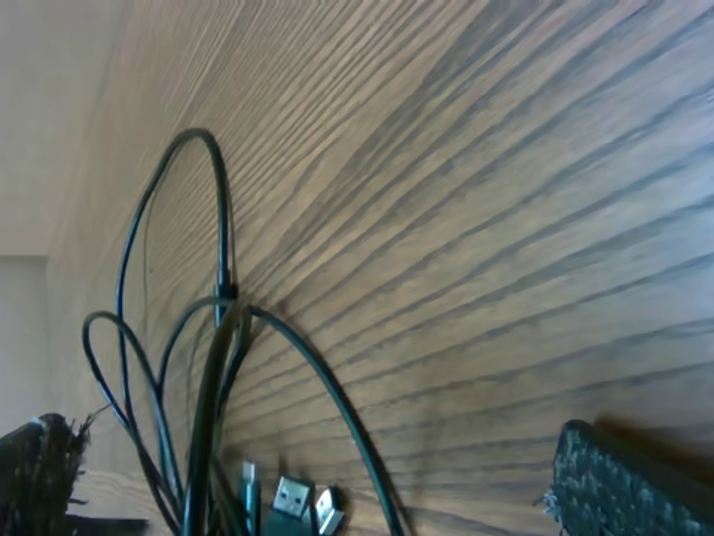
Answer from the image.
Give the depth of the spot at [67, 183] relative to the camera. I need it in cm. Approximately 65.0 centimeters.
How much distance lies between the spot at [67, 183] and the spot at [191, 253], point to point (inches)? Straight line: 19.2 inches.
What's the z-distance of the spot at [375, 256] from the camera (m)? It's 0.158 meters away.
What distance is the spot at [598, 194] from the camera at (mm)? That's 104 millimeters.
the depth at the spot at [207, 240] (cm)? 26.6 centimeters or so.
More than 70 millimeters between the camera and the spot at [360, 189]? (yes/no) Yes
